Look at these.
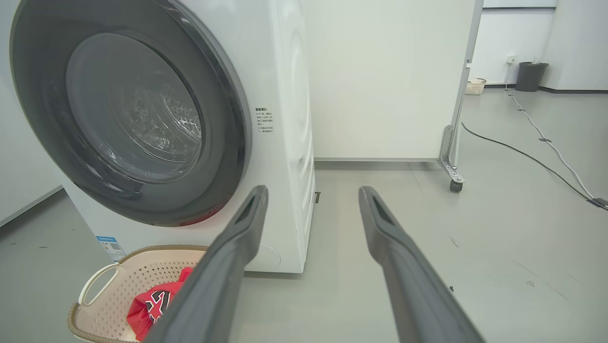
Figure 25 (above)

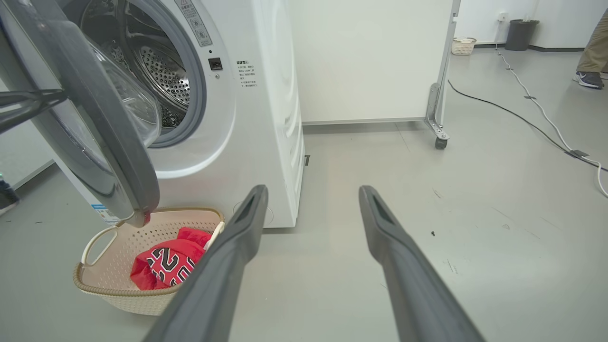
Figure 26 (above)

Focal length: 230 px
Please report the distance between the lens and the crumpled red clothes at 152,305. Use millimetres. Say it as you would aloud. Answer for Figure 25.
Four hundred sixty-seven millimetres.
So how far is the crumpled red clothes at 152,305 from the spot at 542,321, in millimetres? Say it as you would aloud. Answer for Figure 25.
Eight hundred nineteen millimetres.
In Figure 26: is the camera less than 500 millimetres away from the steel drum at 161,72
No.
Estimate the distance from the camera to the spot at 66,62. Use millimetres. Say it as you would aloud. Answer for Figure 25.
Four hundred five millimetres.
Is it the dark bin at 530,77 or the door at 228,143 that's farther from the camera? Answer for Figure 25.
The dark bin.
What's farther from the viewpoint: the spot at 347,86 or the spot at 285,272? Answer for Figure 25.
The spot at 347,86.
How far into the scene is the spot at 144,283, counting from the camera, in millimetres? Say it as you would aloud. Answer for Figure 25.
Five hundred sixty-five millimetres.
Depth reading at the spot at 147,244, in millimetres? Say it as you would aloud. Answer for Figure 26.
Six hundred one millimetres.
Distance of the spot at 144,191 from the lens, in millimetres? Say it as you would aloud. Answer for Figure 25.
Four hundred eighty-five millimetres.
